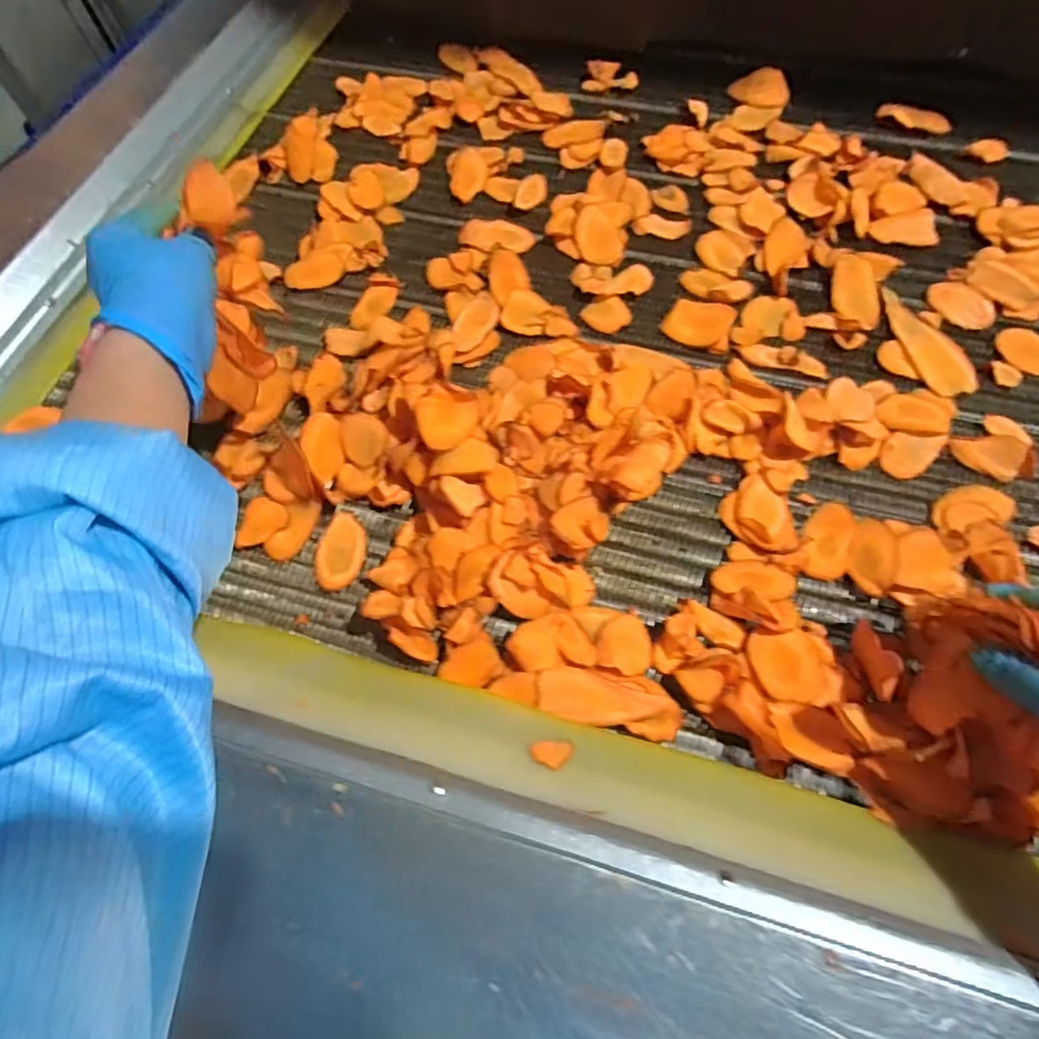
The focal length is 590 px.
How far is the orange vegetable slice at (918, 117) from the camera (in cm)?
61.9
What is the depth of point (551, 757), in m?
0.35
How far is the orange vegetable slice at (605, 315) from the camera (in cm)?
52.0
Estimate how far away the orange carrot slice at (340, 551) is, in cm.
43.6
